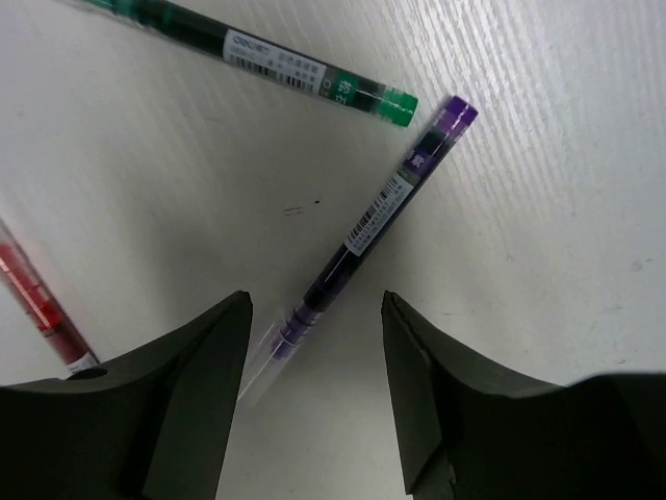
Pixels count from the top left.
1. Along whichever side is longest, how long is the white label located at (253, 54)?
0.031 meters
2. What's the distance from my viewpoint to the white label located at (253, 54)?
0.120 meters
